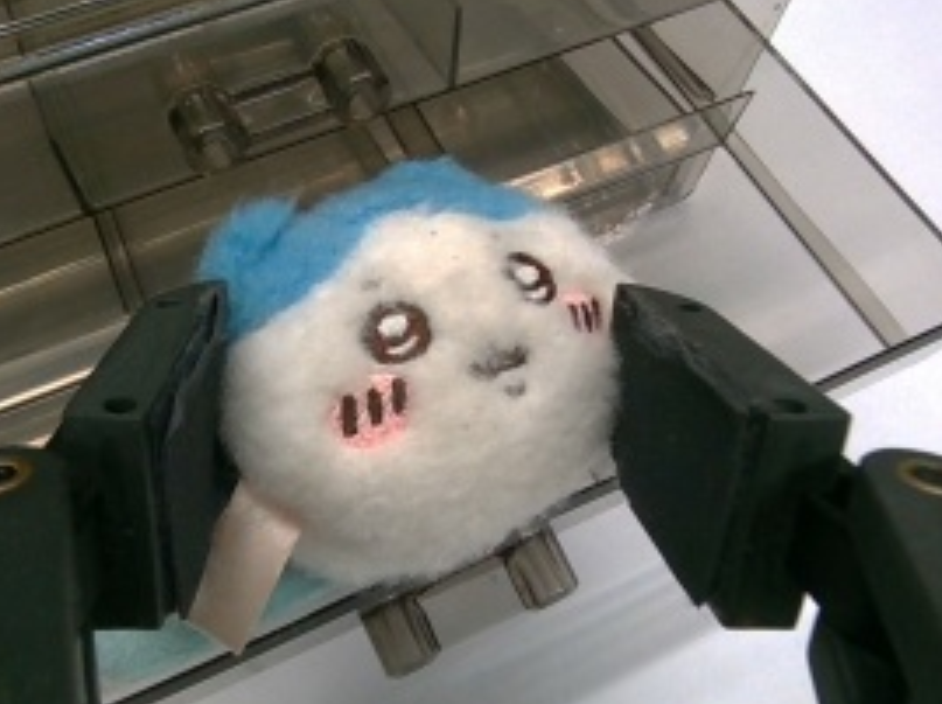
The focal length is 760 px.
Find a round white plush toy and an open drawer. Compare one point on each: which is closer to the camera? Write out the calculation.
Round white plush toy: at (425, 390), depth ≈ 7.8 cm
Open drawer: at (838, 250), depth ≈ 16.0 cm
Compare the depths: 7.8 < 16.0
Closer: round white plush toy
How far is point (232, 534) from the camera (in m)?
0.08
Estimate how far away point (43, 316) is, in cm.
19.4
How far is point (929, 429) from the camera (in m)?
0.18
